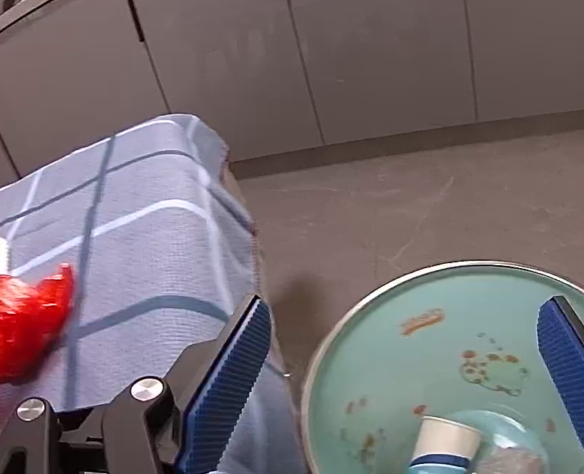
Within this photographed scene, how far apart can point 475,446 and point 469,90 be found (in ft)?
3.066

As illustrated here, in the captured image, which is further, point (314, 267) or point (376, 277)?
point (314, 267)

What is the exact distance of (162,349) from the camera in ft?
0.658

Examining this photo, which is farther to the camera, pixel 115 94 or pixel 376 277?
pixel 115 94

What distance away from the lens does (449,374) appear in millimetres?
387

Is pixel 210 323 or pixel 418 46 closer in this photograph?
pixel 210 323

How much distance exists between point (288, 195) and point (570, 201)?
732mm

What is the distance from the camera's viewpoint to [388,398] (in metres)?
0.369

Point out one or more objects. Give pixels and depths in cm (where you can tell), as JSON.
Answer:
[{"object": "paper cup", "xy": [441, 464], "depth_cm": 34.2}, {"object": "red bag", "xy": [7, 320]}]

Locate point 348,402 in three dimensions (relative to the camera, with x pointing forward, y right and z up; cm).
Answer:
(32.2, 3.8, -12.7)

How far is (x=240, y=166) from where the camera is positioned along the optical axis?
4.335 ft

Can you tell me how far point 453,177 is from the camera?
1054 mm

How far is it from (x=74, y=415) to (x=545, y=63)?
118.7 centimetres

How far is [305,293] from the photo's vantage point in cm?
92.0

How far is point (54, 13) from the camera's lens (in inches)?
42.37

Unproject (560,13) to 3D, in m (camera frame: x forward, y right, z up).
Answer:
(0.831, 0.633, 0.549)

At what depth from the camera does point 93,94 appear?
4.041ft

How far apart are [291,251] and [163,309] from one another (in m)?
0.819
